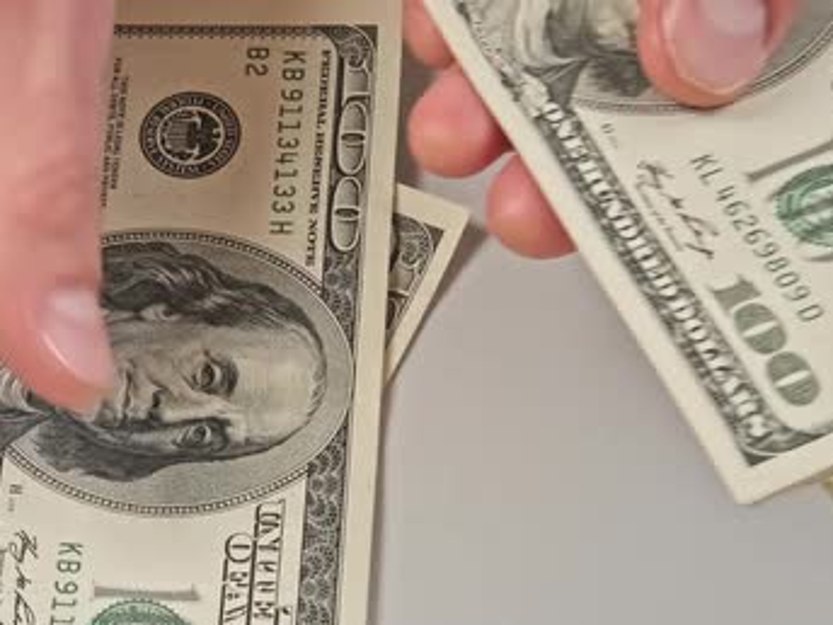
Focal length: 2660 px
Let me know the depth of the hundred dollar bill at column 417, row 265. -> 41.8 cm.
